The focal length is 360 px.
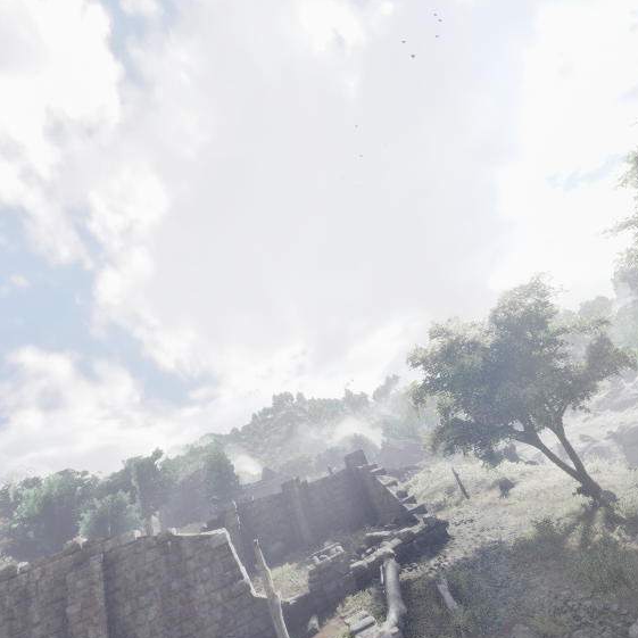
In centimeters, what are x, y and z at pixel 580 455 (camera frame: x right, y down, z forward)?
(3226, 1689, 4669)

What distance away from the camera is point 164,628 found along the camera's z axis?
14.2 meters

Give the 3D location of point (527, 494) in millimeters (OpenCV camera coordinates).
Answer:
(10757, 9096, 19565)

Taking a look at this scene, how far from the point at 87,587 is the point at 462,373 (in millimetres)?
17849

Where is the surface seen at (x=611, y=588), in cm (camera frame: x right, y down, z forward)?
(755, 699, 992)

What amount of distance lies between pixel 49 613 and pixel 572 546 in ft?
62.8

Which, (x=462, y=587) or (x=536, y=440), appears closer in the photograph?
(x=462, y=587)

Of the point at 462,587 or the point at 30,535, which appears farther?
the point at 30,535

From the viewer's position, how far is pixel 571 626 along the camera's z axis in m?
9.31

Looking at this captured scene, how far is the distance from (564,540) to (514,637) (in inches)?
238

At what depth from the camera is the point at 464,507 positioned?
2150 centimetres

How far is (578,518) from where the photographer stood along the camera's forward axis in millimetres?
14304

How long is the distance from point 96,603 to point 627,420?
63.5m

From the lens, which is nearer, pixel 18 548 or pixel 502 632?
pixel 502 632

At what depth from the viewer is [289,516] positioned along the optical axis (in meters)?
24.7

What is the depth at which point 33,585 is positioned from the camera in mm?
14337

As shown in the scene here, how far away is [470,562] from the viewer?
14.0 m

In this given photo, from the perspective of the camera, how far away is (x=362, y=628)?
11.8m

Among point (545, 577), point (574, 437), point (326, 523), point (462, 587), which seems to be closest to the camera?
point (545, 577)

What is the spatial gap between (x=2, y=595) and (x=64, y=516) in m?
42.0

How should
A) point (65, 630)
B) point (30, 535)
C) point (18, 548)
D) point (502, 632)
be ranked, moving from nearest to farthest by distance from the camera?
point (502, 632) → point (65, 630) → point (30, 535) → point (18, 548)

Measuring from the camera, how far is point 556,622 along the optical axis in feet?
31.6

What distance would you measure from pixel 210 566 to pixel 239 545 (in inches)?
325
